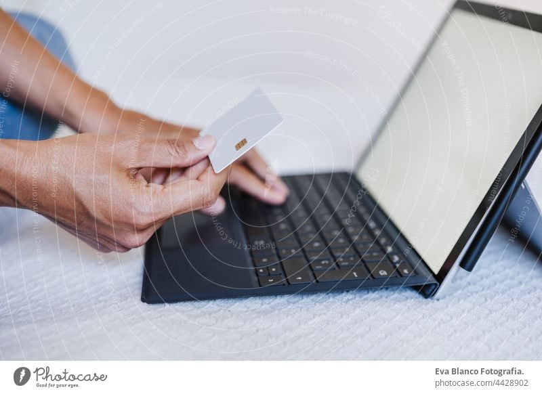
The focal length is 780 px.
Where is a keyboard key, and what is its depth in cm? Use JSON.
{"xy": [343, 275], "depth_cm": 62.2}
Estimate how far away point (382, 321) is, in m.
0.603
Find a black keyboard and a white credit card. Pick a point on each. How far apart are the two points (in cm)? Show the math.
Black keyboard: pixel (319, 235), depth ≈ 68.6 cm
White credit card: pixel (242, 128), depth ≈ 64.8 cm
Offset in the image plane ≈ 11.3 cm
Depth offset = 68.6 − 64.8 = 3.8 cm
Straight-line distance = √(offset in the image plane² + depth offset²) = √(11.3² + 3.8²) = 11.9 cm
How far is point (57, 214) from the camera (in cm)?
64.7
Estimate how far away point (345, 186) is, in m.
0.794
